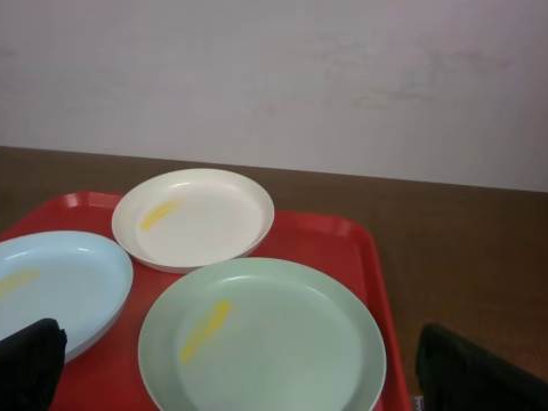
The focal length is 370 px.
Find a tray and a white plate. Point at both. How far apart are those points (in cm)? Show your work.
Tray: at (332, 233), depth ≈ 44.3 cm
White plate: at (193, 217), depth ≈ 46.0 cm
Offset in the image plane ≈ 16.9 cm
Depth offset = 46.0 - 44.3 = 1.7 cm
Distance = √(offset in the image plane² + depth offset²) = √(16.9² + 1.7²) = 17.0 cm
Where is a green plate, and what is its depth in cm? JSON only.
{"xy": [264, 336], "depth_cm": 30.9}
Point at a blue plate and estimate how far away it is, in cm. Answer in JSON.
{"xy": [14, 299], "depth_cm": 34.4}
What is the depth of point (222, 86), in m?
0.581
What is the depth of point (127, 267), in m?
0.364
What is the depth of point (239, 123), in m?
0.603
